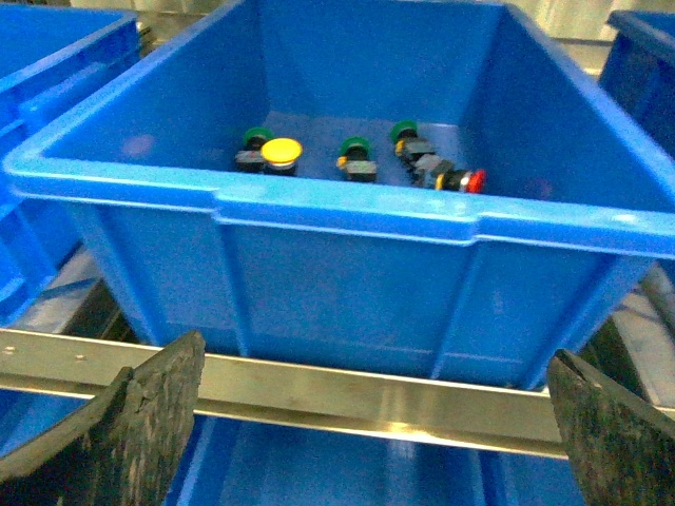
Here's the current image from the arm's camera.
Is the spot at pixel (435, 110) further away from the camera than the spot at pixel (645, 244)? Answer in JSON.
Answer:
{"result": true}
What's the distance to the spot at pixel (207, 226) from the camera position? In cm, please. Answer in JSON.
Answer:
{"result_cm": 21.0}
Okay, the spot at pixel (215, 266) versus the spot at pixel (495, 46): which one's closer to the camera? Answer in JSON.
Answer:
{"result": "spot at pixel (215, 266)"}
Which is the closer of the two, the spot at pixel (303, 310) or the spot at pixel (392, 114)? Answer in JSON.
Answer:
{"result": "spot at pixel (303, 310)"}
